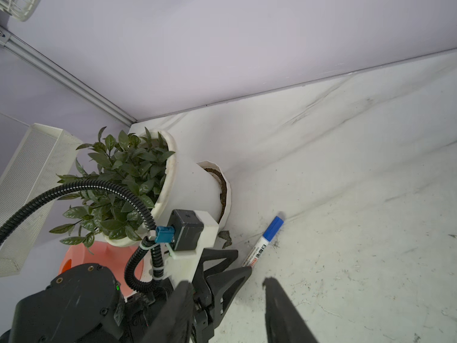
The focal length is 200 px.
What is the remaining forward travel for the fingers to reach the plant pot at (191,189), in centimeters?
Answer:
19.0 centimeters
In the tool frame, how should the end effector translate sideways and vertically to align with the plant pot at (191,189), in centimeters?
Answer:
4.5 centimeters to the left, 6.3 centimeters down
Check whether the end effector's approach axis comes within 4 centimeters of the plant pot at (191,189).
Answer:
no
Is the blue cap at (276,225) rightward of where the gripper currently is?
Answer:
yes
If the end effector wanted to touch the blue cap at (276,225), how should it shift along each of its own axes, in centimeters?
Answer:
7.4 centimeters to the right, 10.3 centimeters down, 16.4 centimeters forward
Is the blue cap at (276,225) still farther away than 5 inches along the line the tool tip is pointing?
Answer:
yes
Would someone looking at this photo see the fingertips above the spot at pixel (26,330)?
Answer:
yes
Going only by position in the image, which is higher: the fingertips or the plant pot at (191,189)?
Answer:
the plant pot at (191,189)
